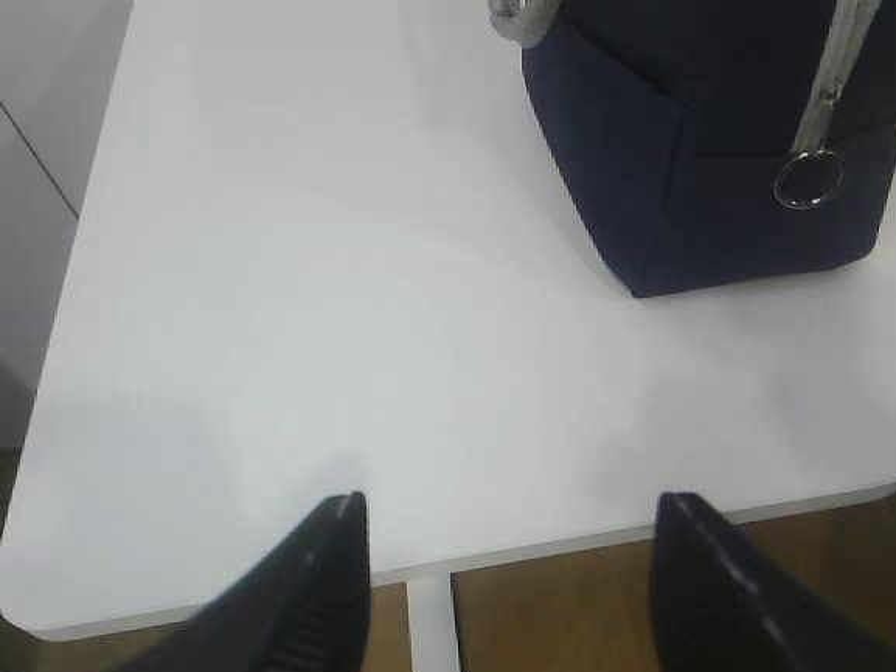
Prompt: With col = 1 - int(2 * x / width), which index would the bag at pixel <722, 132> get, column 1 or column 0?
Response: column 0

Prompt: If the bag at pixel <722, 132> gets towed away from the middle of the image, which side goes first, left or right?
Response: right

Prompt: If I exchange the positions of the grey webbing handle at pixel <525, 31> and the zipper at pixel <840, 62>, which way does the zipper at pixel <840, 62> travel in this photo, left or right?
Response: left

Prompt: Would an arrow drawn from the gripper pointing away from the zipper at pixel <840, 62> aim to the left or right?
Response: left

